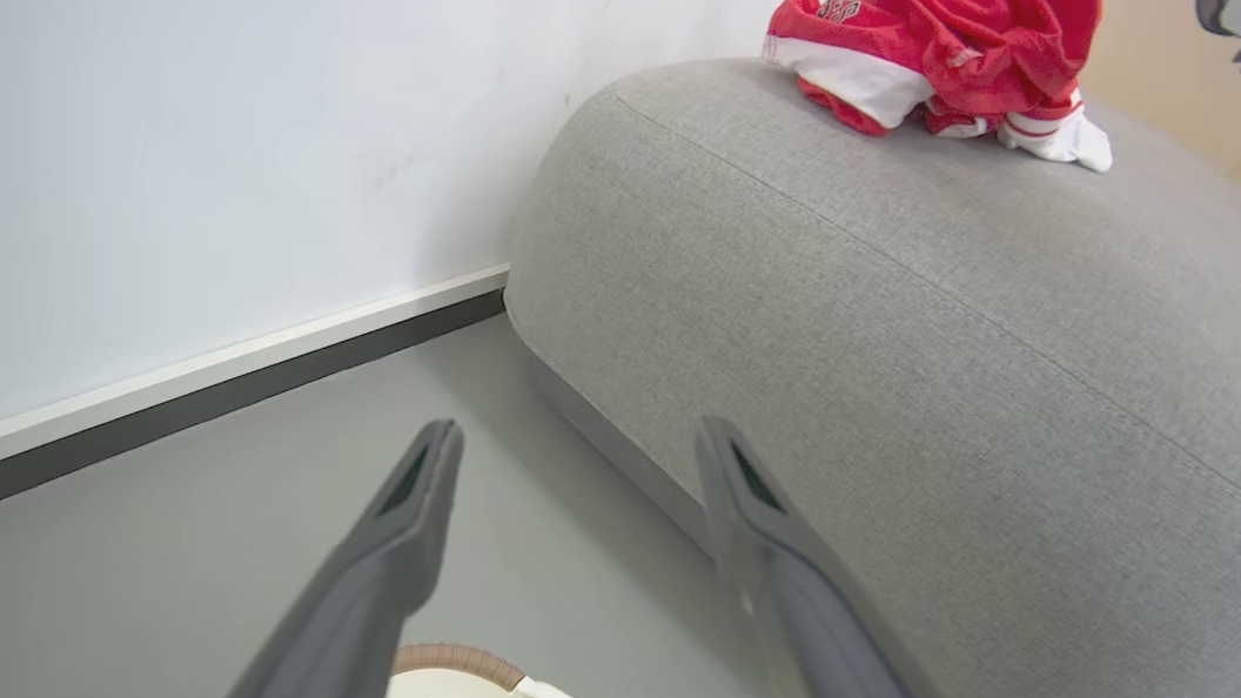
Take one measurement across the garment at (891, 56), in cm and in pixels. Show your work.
Physical span ≈ 19.5 cm
Endpoints: (764, 56), (1086, 56)
Span in pixels = 1086 - 764 = 322 px
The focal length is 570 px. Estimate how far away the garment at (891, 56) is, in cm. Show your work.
Depth = focal length * physical span / span in pixels = 570 * 19.5 / 322 = 34.5 cm
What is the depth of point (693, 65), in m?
0.44
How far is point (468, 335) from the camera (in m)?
0.68
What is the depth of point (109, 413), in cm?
43.8
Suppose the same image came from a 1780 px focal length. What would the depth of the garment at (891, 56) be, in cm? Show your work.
Depth = focal length * physical span / span in pixels = 1780 * 19.5 / 322 = 107.8 cm
